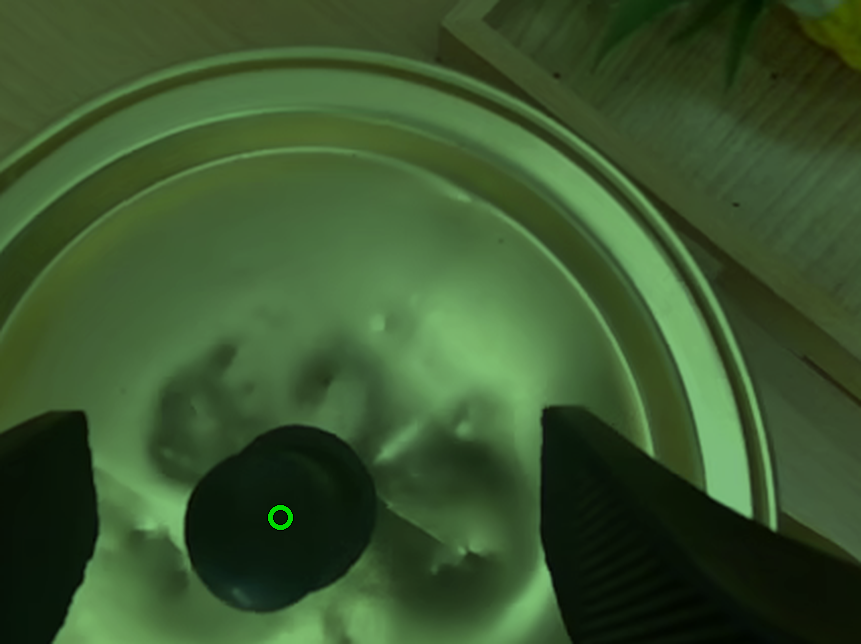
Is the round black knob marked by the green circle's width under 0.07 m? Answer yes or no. yes
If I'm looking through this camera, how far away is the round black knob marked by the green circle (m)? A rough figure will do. 0.11 m
